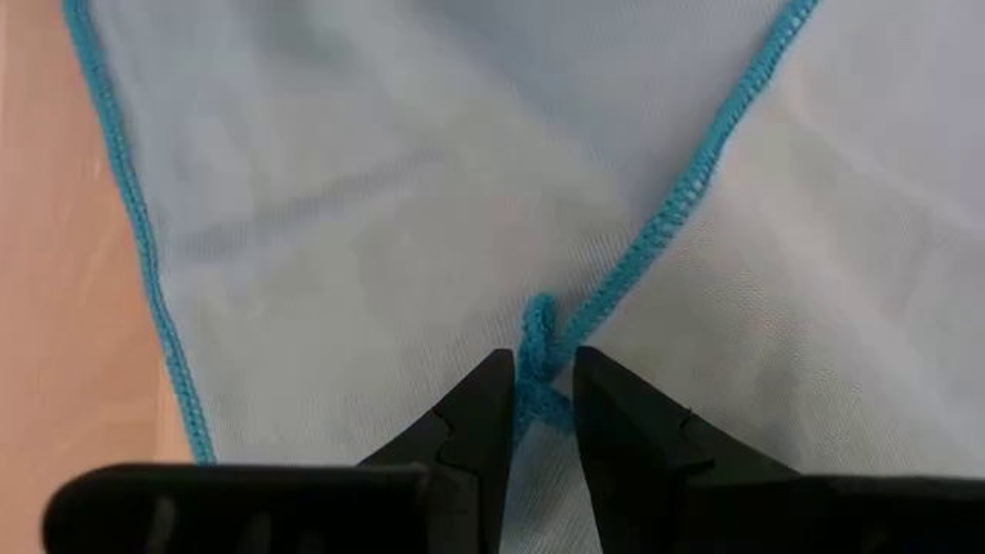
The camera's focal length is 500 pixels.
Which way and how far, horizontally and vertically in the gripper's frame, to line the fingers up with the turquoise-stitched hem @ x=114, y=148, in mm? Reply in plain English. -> To line the gripper up with the turquoise-stitched hem @ x=114, y=148 in its own frame, it should move 114 millimetres to the left and 44 millimetres up.
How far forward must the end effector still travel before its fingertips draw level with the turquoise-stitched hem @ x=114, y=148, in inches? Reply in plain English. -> Counting only the direction the gripper points, the turquoise-stitched hem @ x=114, y=148 is ahead of the jaw tips by 1.6 inches.
